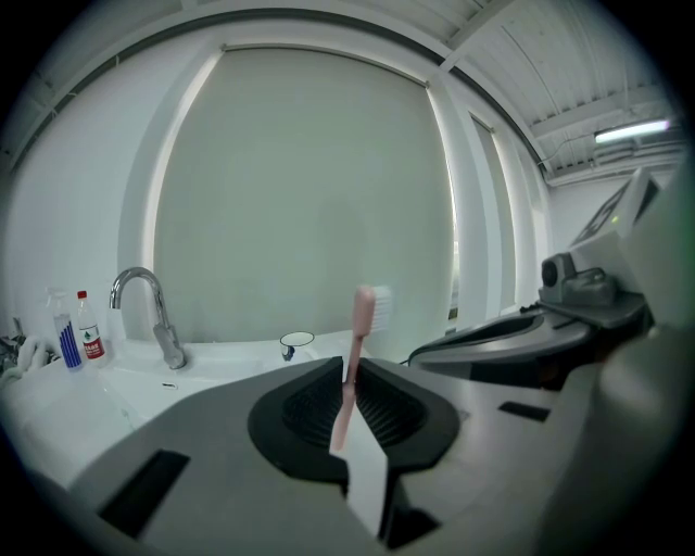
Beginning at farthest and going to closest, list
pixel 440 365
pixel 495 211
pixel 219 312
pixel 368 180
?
pixel 495 211 → pixel 368 180 → pixel 219 312 → pixel 440 365

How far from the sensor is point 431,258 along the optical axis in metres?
0.866

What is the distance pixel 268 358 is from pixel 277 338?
22.9 centimetres

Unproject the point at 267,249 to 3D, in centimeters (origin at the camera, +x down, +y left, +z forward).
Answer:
(-10.3, 29.7, 56.2)

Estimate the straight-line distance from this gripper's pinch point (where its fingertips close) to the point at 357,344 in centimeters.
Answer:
1.8

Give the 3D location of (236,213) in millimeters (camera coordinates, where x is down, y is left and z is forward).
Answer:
(-235, 412, 511)

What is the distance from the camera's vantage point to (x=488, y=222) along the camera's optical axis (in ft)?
2.465

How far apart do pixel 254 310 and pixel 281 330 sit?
0.428 feet

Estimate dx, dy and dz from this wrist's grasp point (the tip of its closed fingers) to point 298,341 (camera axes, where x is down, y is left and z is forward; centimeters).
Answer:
(9.3, 12.2, 23.9)

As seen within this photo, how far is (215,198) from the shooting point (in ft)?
1.563

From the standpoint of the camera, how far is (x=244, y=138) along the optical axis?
1.600 ft

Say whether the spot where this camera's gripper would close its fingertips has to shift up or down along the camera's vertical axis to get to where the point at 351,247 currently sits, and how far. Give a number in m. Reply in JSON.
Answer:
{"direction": "up", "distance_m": 0.181}

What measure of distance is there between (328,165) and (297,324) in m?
0.676

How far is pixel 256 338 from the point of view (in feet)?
1.830

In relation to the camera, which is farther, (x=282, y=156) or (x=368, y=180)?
(x=368, y=180)

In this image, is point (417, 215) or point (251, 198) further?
point (417, 215)

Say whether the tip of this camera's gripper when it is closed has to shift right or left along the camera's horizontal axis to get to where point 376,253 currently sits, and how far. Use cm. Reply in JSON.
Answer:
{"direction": "right", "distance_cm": 11.8}

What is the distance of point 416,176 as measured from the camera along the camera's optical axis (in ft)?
2.614

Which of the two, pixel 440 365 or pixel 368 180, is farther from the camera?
pixel 368 180

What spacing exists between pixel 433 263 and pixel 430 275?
73 millimetres

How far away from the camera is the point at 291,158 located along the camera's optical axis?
22.25 inches

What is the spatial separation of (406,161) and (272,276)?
901mm

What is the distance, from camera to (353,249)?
0.688 m

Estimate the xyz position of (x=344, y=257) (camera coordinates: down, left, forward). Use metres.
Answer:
(-0.080, 0.015, 0.676)

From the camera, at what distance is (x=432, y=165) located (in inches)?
33.17

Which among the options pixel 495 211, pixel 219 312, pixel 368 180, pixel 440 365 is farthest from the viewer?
pixel 495 211

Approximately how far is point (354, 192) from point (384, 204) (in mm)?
160
